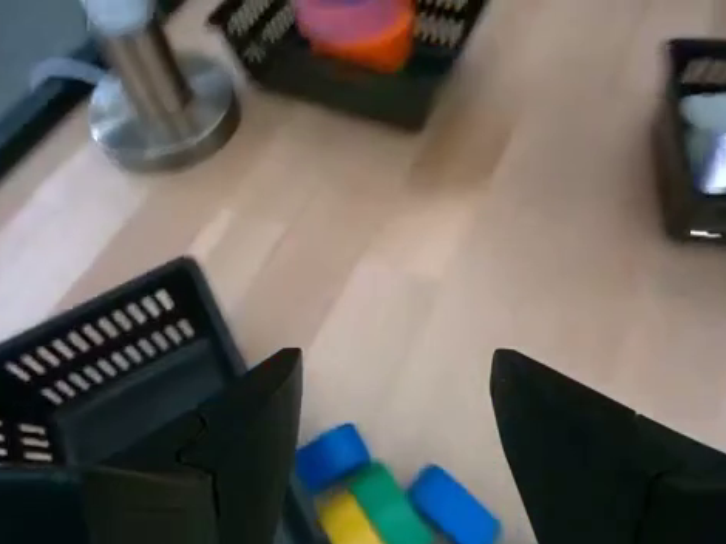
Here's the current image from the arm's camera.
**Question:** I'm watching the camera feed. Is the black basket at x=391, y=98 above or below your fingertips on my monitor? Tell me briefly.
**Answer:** The black basket at x=391, y=98 appears above the fingertips in the picture.

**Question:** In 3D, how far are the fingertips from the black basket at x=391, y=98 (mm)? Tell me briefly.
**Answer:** My estimate: 232 millimetres.

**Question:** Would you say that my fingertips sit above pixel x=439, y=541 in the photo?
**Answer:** Yes.

